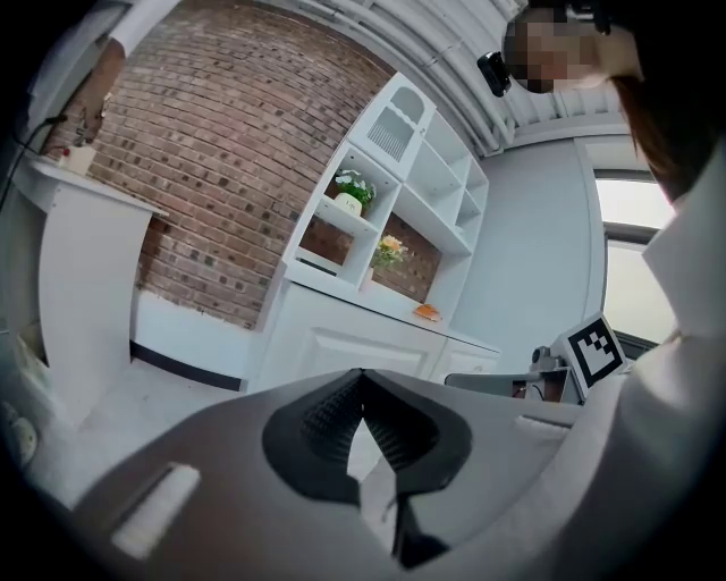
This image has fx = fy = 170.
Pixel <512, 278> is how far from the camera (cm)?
103.7 centimetres.
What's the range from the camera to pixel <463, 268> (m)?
About 1.045 metres from the camera.
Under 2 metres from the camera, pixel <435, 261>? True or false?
True
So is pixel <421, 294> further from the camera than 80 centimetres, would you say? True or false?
True
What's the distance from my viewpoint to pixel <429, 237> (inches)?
It's about 42.9 inches away.
